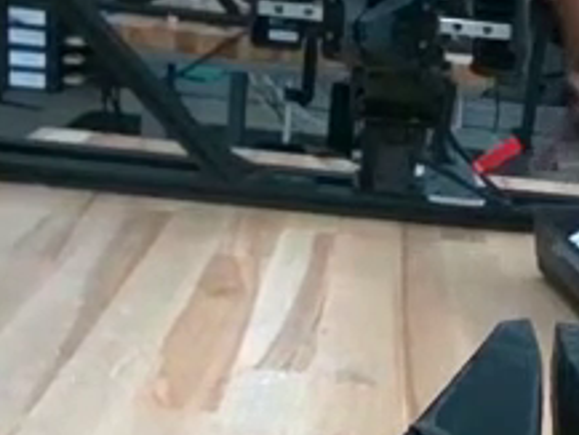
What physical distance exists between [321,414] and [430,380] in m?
0.076

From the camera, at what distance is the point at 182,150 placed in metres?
0.792

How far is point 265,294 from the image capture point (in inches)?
23.66

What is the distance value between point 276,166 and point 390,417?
394 millimetres

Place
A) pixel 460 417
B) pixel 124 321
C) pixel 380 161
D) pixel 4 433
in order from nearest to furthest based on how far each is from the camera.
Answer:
pixel 460 417 < pixel 4 433 < pixel 124 321 < pixel 380 161

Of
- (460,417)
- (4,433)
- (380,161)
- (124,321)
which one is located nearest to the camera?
(460,417)

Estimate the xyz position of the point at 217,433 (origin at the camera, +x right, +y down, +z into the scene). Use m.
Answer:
(-0.033, 0.105, 0.442)

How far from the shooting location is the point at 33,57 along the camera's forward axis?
1882mm

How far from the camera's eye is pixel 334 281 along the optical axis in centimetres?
62.7

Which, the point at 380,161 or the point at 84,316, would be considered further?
the point at 380,161

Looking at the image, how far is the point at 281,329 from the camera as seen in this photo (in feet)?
1.817

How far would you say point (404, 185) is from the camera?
766 millimetres

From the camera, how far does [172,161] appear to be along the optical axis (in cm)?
82.2

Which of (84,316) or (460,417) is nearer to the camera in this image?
(460,417)

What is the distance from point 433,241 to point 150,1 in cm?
149.9

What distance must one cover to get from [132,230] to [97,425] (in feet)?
0.884

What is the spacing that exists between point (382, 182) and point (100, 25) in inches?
10.46

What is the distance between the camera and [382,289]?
2.035 feet

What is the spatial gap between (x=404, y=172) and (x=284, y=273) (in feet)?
0.589

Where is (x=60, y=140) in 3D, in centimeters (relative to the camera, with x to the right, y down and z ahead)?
(-20.4, -7.1, 86.8)

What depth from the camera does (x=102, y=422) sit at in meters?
0.448

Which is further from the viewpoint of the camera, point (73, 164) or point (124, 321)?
point (73, 164)

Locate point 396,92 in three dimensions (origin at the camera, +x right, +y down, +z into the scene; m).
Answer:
(0.092, -0.106, 0.738)
